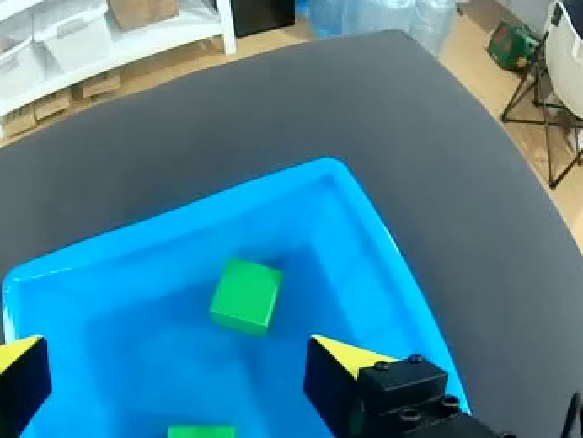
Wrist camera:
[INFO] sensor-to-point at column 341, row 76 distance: 0.303 metres
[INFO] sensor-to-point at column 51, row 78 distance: 1.129 metres
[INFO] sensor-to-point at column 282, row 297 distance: 0.197 metres
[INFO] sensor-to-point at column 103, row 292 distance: 0.157 metres
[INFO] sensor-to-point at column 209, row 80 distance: 0.291 metres
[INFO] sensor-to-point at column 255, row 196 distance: 0.151 metres
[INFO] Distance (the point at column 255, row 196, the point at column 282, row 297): 0.071 metres
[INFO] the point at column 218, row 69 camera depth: 0.298 metres
